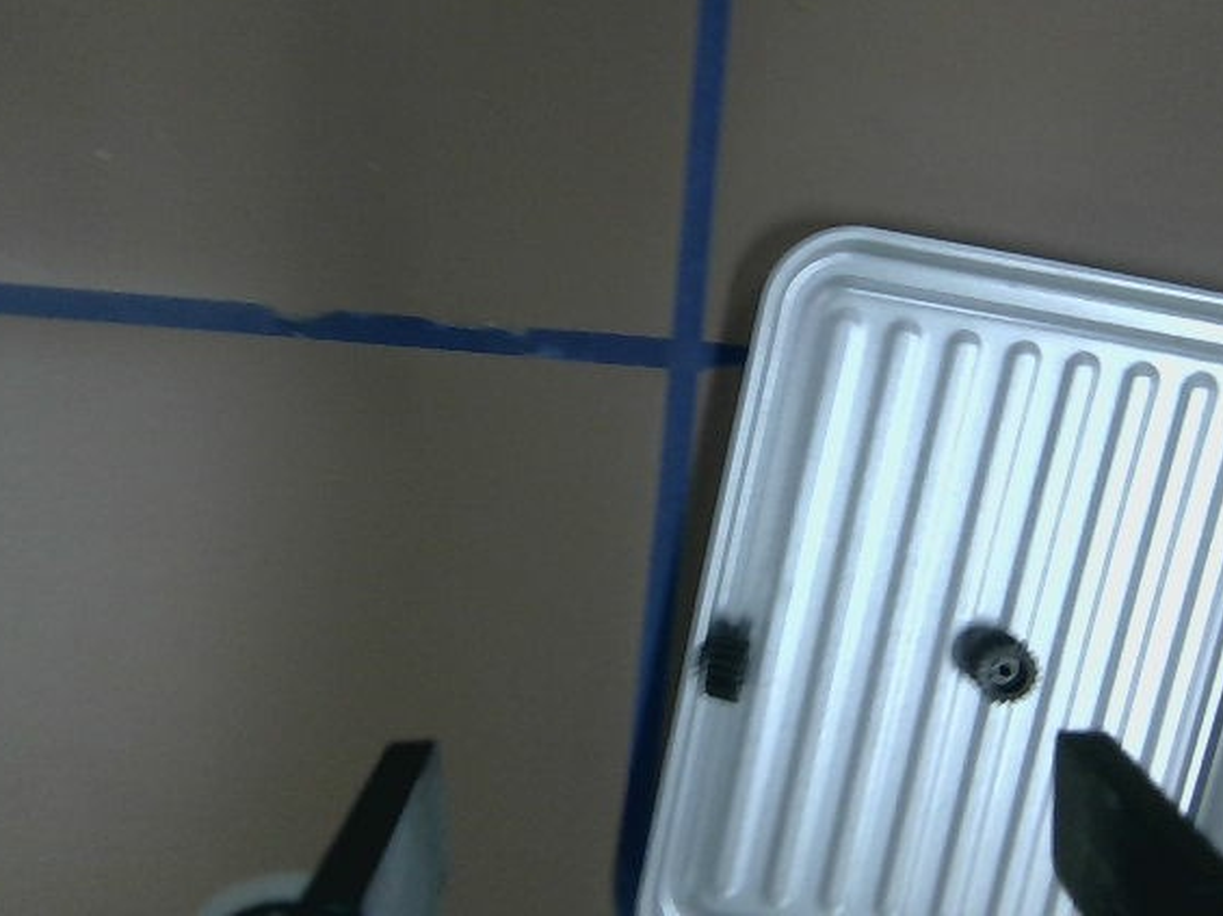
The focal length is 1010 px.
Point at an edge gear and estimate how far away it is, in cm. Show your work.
Position in the image: (726, 659)
Edges: (724, 620), (724, 700)
Apparent size = 700 - 620 = 80 px
Real size: about 2.5 cm
Depth = focal length * real size / apparent size = 1010 * 2.5 / 80 = 31.6 cm
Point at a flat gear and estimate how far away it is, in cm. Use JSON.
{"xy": [992, 663], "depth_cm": 33.2}
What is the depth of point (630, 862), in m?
0.350
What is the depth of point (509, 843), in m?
0.348
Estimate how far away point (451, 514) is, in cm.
33.3
